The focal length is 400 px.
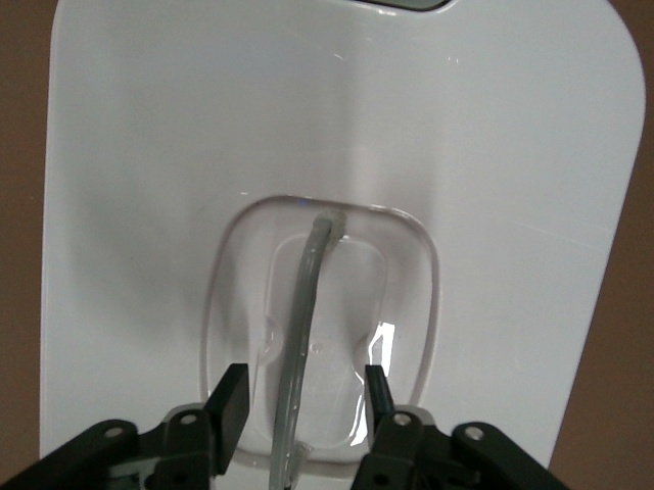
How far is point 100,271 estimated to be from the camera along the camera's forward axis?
163 mm

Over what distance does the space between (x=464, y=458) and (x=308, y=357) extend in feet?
0.27

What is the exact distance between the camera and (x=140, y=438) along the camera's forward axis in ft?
0.37

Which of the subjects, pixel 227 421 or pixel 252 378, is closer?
pixel 227 421

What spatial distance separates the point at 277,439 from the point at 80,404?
0.09 m

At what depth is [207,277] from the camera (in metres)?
0.17

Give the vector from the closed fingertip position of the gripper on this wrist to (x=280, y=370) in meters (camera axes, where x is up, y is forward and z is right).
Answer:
(0.009, 0.009, -0.011)

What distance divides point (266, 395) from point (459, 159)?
0.13m

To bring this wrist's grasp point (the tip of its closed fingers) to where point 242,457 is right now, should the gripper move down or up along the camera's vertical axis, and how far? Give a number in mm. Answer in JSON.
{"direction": "down", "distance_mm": 37}

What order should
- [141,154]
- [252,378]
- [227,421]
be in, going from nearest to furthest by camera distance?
[227,421], [141,154], [252,378]

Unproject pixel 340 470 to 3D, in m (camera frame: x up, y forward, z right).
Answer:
(-0.103, 0.183, 0.005)

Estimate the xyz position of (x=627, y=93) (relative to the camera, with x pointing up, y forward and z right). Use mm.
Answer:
(59, 148, 112)

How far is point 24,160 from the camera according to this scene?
0.16 m

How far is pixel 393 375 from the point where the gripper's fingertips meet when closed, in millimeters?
40

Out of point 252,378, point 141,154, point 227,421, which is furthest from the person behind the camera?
point 252,378

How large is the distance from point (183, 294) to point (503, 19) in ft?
0.53

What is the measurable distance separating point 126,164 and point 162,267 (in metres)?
0.04

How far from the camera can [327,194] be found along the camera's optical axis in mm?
159

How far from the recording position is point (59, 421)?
17.6 centimetres

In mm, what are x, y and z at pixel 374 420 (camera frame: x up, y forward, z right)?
(-54, 124, 14)

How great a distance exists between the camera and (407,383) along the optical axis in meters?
0.17

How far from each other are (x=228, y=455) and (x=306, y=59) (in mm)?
140

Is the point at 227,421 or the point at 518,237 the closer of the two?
the point at 227,421

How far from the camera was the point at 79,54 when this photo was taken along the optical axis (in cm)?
14.5

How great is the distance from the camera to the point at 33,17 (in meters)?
0.15

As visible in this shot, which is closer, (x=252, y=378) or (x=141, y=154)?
(x=141, y=154)

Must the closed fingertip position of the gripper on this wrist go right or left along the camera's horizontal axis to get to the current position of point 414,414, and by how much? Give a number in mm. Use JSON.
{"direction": "right", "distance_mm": 36}
